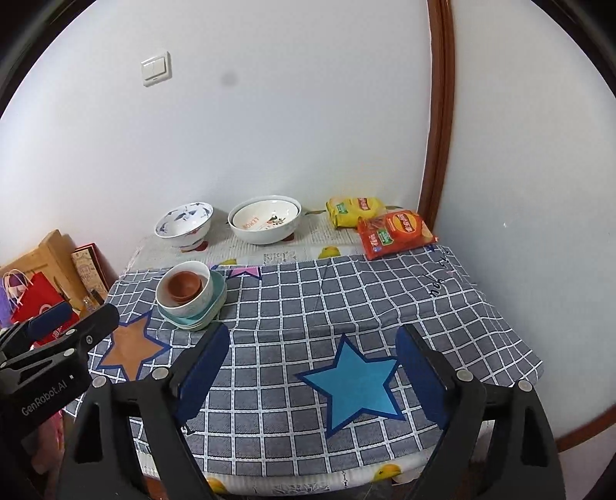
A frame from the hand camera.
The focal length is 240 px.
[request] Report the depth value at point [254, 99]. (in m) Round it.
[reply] Around 0.51 meters
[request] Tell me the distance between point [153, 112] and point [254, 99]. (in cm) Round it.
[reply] Around 30 centimeters
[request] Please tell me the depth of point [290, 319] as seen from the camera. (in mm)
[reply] Around 430 millimeters
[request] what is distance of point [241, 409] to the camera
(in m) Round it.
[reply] Around 0.30 meters
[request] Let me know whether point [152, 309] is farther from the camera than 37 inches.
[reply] No
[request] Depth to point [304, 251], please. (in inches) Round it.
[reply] Around 23 inches
